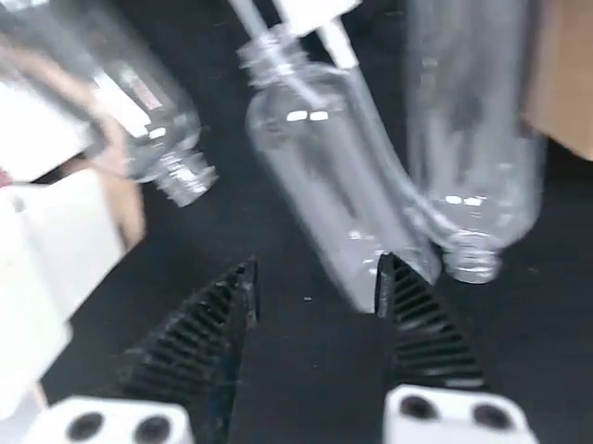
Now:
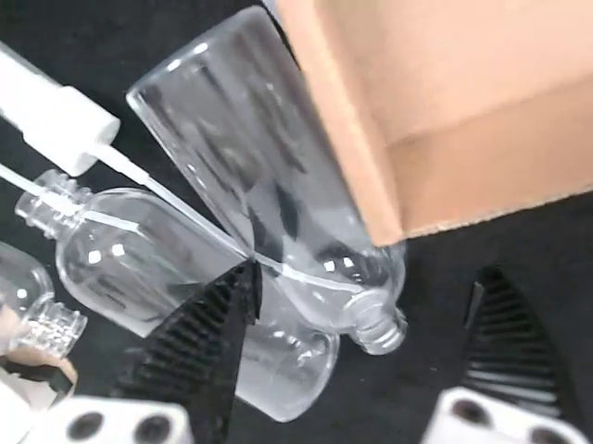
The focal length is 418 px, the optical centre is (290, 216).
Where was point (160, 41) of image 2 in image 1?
out of view
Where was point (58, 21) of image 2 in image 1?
out of view
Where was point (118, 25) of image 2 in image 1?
out of view
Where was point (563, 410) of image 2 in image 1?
on the gripper
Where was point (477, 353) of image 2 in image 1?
on the gripper
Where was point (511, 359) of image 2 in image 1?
on the gripper
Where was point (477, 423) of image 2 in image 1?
on the gripper
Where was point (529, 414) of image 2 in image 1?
on the gripper
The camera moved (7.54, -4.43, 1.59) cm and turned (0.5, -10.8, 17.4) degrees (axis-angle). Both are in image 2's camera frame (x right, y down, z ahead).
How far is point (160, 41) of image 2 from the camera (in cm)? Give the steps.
Same point in image 1: out of view, so can't triangulate
Depth by eye ~ 12.4 cm
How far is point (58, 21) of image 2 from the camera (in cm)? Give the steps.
Same point in image 1: out of view, so can't triangulate
Depth by eye ~ 12.4 cm
